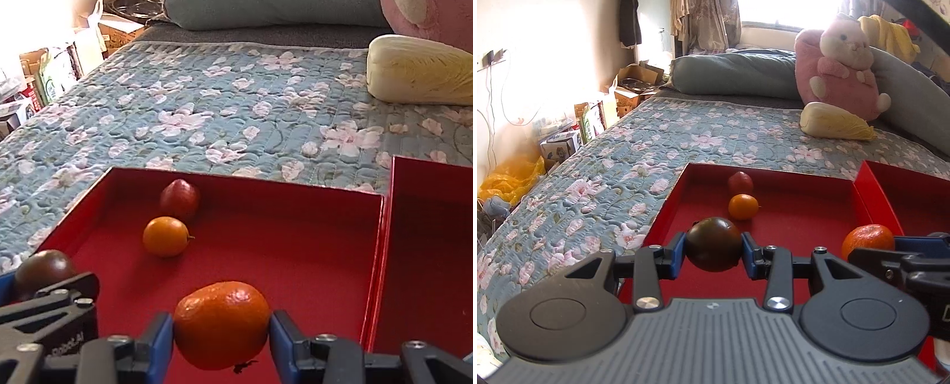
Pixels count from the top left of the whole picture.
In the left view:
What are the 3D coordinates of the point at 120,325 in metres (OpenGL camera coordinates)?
(-0.079, -0.091, -0.267)

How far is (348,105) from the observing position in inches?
18.82

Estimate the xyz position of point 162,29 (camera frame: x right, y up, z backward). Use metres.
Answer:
(-0.152, 0.344, -0.816)

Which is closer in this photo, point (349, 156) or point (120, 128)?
point (349, 156)

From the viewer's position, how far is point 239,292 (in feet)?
0.449

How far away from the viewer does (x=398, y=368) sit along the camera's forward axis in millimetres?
83

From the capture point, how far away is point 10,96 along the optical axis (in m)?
1.197

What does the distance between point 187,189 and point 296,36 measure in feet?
1.562

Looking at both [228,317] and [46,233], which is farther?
[46,233]

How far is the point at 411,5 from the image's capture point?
510mm

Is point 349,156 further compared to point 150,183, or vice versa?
point 349,156

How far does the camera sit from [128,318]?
0.271 metres

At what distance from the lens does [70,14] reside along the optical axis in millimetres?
1769

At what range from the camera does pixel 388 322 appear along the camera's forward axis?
23.8 cm

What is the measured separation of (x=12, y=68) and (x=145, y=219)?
3.765ft

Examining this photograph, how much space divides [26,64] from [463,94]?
1421mm

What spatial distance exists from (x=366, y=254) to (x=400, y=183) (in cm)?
5.6
